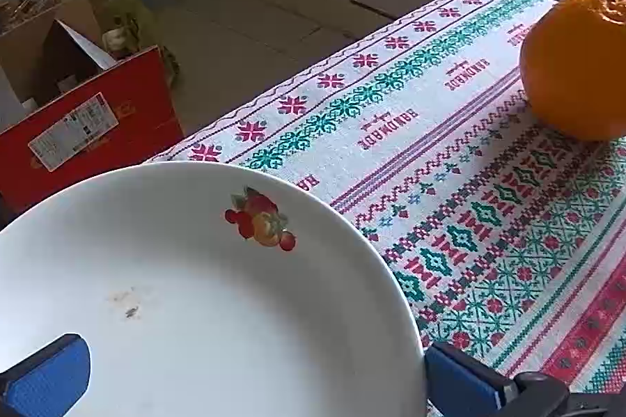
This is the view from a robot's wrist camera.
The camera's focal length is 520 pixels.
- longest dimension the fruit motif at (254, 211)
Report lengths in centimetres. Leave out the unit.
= 2.9
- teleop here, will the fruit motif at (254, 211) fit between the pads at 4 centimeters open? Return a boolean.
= true
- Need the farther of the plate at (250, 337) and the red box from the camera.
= red box
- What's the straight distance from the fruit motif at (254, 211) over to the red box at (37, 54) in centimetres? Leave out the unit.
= 88.5
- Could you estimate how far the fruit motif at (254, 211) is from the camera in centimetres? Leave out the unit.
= 18.7
